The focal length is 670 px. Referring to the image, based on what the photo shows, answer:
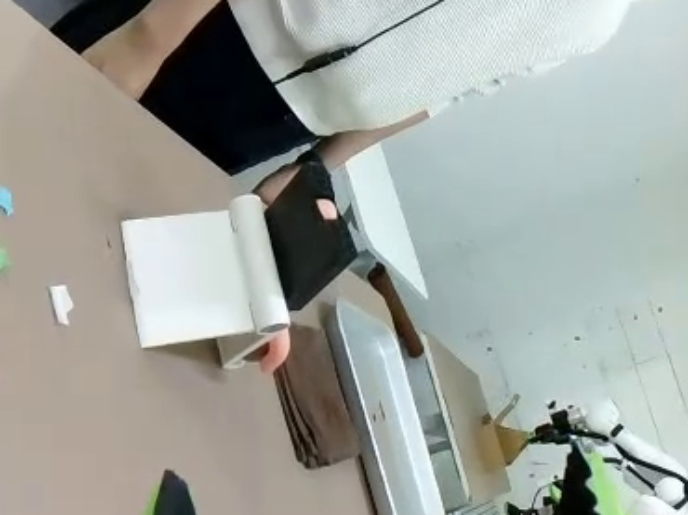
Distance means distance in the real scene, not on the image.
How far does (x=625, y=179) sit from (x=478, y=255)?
106.5 cm

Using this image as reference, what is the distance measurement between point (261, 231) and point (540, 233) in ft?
12.654

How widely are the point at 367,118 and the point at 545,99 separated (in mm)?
2650

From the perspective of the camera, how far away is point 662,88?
3.180m

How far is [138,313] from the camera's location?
47.3 cm

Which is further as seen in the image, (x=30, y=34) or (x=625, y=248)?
(x=625, y=248)

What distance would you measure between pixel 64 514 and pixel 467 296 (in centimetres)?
406.2

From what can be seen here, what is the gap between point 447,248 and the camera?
173.42 inches

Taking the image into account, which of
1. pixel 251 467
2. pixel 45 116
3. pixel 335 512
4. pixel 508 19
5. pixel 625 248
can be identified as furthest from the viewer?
pixel 625 248

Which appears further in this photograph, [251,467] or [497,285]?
[497,285]

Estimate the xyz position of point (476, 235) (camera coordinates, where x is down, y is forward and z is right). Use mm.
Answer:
(-151, 4297, 861)

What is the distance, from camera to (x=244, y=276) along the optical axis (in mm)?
505

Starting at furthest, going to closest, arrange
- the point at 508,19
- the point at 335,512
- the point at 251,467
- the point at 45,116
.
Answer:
1. the point at 508,19
2. the point at 335,512
3. the point at 251,467
4. the point at 45,116

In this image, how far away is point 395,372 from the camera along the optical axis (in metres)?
1.154

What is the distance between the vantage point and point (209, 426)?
51.3cm

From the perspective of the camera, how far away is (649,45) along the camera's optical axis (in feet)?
9.600

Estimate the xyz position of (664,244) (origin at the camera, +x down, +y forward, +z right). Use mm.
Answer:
(-104, 3760, 1940)

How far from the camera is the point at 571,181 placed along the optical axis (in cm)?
386.1

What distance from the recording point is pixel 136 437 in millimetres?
418

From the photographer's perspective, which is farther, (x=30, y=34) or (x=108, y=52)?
(x=108, y=52)

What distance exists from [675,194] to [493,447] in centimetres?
203.5

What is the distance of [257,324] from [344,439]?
1.088 ft

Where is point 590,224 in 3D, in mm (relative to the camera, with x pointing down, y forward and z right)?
(-225, 3999, 1533)
